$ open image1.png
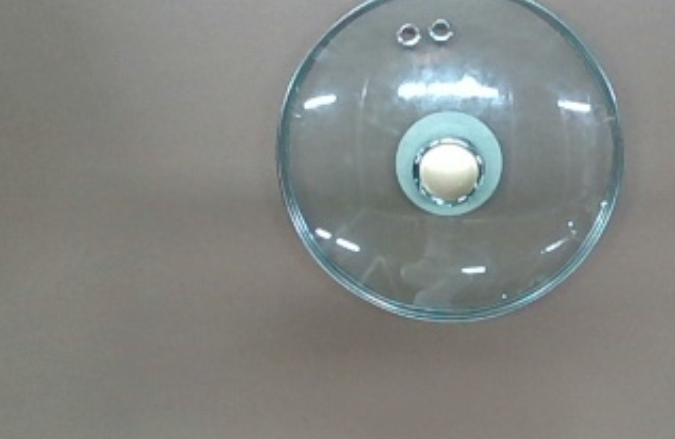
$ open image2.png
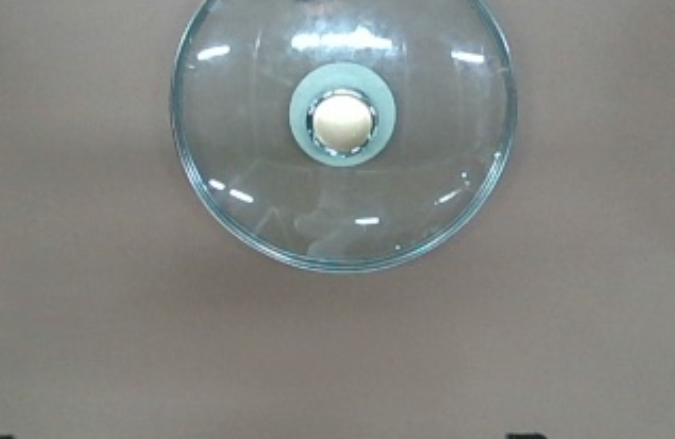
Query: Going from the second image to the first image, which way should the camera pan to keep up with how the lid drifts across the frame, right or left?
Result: right
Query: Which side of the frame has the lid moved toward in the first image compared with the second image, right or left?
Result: right
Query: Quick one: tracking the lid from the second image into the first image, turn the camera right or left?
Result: right
